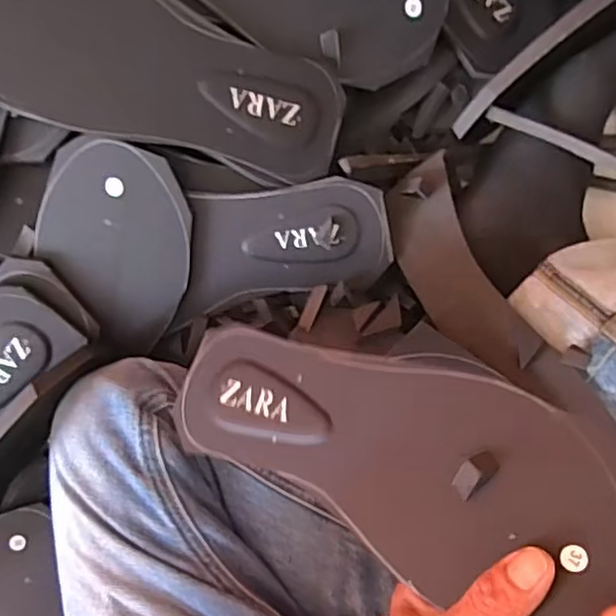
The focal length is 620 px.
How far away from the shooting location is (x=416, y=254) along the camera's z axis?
0.446 meters

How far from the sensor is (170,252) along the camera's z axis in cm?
43.8

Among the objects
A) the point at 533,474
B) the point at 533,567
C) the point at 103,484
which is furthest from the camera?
the point at 103,484

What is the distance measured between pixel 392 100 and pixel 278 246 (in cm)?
14.0

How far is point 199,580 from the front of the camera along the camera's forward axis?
347 millimetres

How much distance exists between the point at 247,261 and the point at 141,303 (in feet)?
0.264

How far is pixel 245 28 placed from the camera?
43.1 cm

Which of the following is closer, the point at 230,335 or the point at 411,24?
the point at 230,335

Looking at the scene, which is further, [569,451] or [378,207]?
[378,207]

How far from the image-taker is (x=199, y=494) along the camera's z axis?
0.371 metres

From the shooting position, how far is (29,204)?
17.58 inches

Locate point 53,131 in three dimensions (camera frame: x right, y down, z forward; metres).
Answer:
(-0.163, -0.110, 0.424)

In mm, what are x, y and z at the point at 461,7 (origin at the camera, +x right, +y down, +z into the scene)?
(108, -207, 470)

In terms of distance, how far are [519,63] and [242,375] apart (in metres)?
0.267

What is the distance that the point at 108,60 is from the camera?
1.341 ft

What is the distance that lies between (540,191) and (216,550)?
318 millimetres

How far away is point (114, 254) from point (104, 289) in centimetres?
2.7

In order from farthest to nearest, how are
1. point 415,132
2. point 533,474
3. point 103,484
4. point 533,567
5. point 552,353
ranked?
point 415,132 > point 552,353 > point 103,484 > point 533,474 > point 533,567

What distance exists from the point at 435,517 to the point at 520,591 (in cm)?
5.0

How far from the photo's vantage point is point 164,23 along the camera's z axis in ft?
1.318

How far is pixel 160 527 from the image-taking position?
353mm

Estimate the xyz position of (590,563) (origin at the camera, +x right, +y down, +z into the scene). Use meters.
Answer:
(0.114, 0.103, 0.236)

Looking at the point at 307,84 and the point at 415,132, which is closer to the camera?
the point at 307,84
